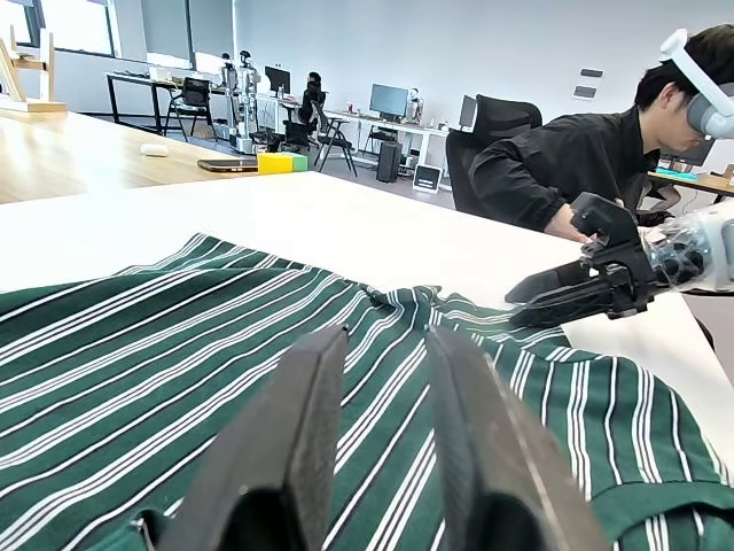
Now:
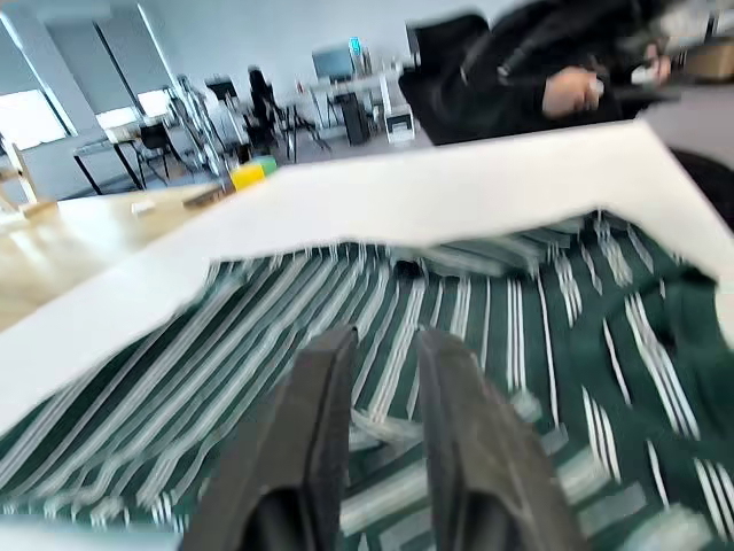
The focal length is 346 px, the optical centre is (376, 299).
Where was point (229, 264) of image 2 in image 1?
[217, 242]
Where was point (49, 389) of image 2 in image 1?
out of view
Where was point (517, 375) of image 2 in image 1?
hidden
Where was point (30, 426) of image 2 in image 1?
out of view
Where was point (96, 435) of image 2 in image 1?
out of view
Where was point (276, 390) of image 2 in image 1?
on the gripper
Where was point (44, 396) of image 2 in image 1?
out of view
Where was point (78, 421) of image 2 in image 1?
out of view
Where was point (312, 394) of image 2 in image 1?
on the gripper
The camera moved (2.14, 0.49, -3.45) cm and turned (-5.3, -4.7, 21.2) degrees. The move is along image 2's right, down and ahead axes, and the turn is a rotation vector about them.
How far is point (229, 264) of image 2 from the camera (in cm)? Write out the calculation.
Match in image 1: (217, 242)
Lens distortion: small
Corrected for the turn = (217, 242) rotated by (5.3, 4.7, -21.2) degrees = (233, 267)
Shift in x = 233 - 229 = 4 px, too small to triangulate
Depth: about 40.7 cm
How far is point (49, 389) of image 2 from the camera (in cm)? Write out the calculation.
Match in image 1: out of view, so can't triangulate
Depth: about 28.2 cm
